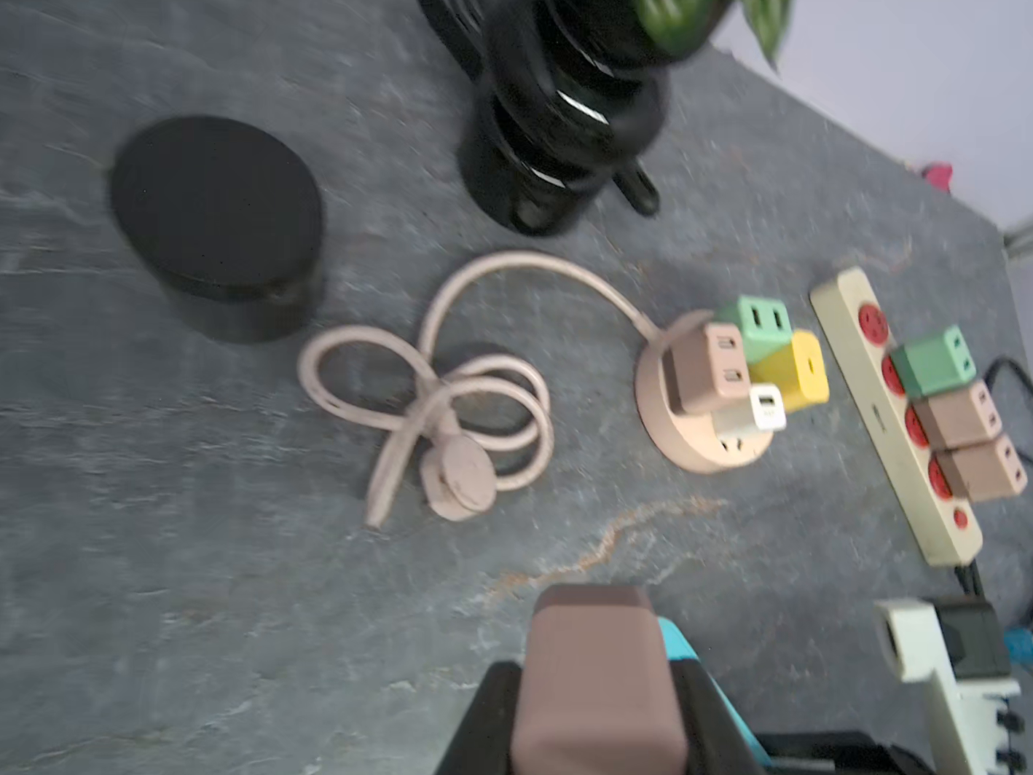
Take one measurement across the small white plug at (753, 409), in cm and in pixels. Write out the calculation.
Physical span ≈ 4.2 cm
Edge pixels: (713, 419), (783, 403)
Span in pixels = √((783 − 713)² + (419 − 403)²) = 72 px
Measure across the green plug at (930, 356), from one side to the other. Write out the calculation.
Physical span ≈ 4.2 cm
Edge pixels: (923, 338), (944, 390)
Span in pixels = √((944 − 923)² + (390 − 338)²) = 56 px
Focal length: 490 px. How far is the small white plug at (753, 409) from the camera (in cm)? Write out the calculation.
Depth = focal length × physical span ÷ span in pixels = 490 × 4.2 ÷ 72 = 28.6 cm
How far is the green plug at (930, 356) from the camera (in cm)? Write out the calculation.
Depth = focal length × physical span ÷ span in pixels = 490 × 4.2 ÷ 56 = 36.8 cm
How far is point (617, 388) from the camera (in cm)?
32.3
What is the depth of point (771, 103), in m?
0.486
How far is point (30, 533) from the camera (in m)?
0.186
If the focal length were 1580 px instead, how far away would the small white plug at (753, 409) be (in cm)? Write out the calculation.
Depth = focal length × physical span ÷ span in pixels = 1580 × 4.2 ÷ 72 = 92.2 cm
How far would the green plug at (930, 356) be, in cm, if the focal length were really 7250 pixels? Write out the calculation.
Depth = focal length × physical span ÷ span in pixels = 7250 × 4.2 ÷ 56 = 543.8 cm
